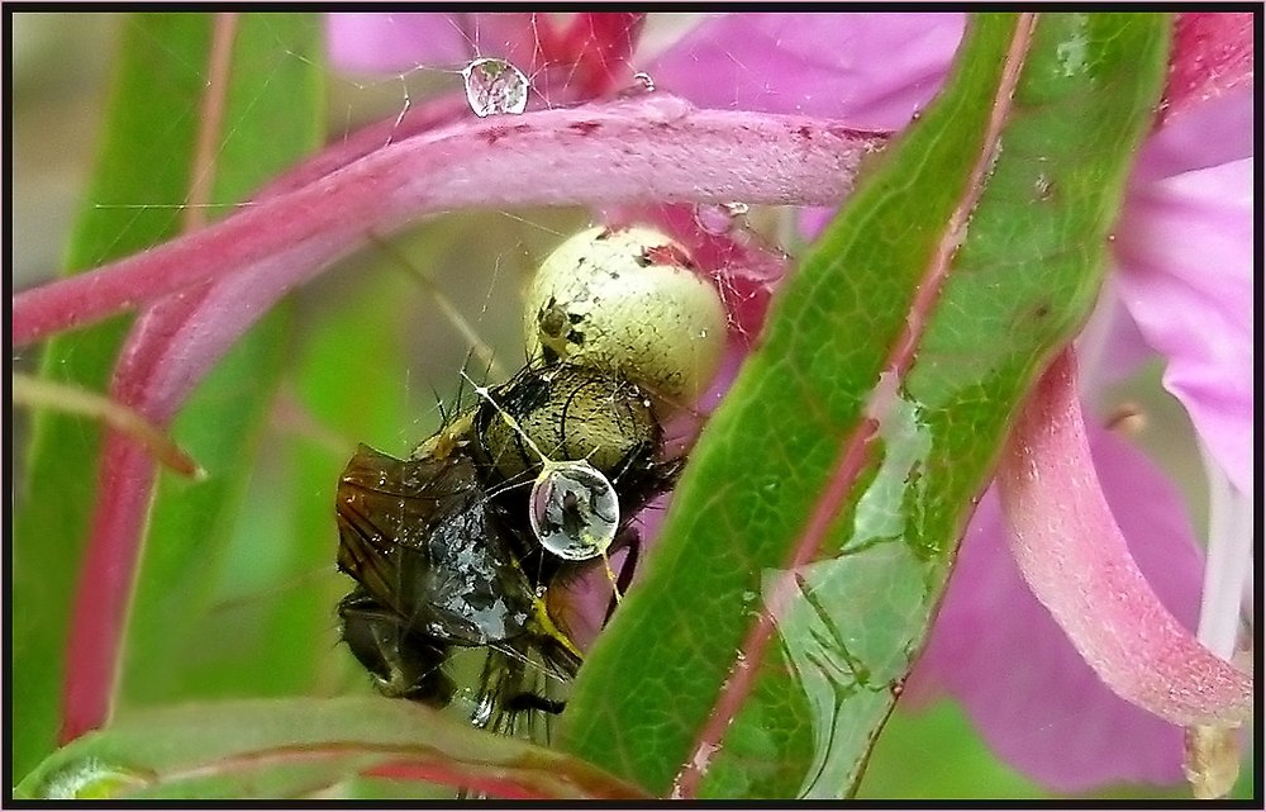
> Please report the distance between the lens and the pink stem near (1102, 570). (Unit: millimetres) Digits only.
30
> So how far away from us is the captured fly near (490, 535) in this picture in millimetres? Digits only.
31
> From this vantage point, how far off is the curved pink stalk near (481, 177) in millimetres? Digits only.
32
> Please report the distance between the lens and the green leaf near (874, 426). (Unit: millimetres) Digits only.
29
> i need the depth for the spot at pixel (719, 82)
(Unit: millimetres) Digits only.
33
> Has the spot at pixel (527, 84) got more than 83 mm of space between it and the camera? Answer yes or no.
No.
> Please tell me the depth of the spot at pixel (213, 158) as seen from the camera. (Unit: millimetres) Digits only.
35
